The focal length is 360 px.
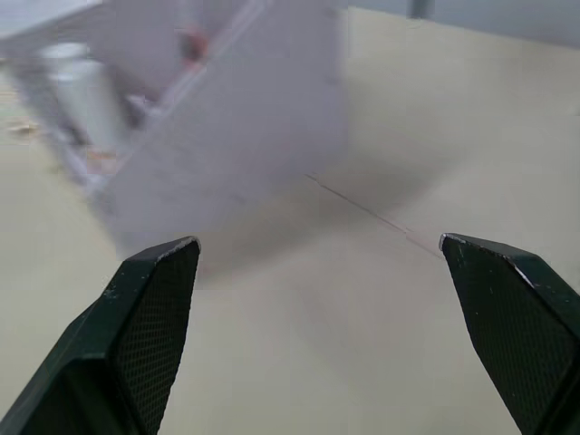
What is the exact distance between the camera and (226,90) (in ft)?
0.674

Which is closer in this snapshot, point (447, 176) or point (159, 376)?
point (159, 376)

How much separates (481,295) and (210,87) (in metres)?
0.172

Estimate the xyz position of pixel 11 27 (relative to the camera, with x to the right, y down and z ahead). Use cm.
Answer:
(-17.6, -11.7, 22.0)

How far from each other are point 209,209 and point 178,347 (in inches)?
6.60

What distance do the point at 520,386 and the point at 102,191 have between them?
0.646ft

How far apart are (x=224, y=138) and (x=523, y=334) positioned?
19.0cm

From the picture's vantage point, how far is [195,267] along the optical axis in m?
0.098

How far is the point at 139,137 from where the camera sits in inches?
7.39

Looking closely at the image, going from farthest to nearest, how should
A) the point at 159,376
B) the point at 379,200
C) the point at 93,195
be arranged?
the point at 379,200, the point at 93,195, the point at 159,376

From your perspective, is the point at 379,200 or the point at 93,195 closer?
the point at 93,195

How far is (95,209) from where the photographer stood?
0.196 m

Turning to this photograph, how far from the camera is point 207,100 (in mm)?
201

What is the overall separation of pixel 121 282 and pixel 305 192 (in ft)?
0.627

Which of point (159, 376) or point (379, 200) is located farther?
point (379, 200)

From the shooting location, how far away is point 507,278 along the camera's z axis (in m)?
0.072

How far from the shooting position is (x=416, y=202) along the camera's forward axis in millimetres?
236

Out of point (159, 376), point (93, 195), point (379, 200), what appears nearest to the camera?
point (159, 376)

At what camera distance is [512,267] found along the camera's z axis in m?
0.071

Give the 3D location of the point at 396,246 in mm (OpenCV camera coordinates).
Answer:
(61, 19, 210)

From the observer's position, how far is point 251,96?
0.219 m

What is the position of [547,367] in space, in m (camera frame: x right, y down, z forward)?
(0.044, 0.026, 0.061)
